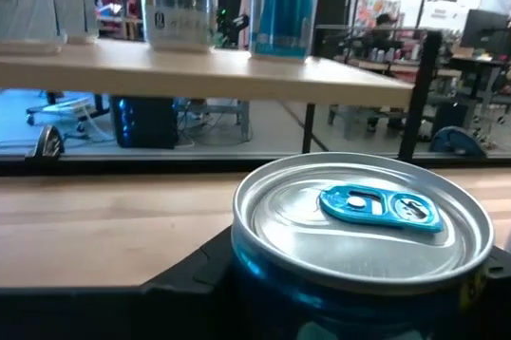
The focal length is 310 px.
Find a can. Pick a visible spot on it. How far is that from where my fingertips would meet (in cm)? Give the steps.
Where the fingertips would meet: pixel (328, 225), depth ≈ 11.0 cm
Can: pixel (327, 263), depth ≈ 6.0 cm
Forward = object depth − fingertip depth = 6.0 − 11.0 = -5.0 cm
Right of the fingertips ≈ -0.5 cm
Down from the fingertips ≈ -0.1 cm
Straight-line distance = √(forward² + right² + down²) = √((-5.0)² + (-0.5)² + (-0.1)²) = 5.0 cm
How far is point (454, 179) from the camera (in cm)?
46.0
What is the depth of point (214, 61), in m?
0.21
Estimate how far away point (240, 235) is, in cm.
6.6
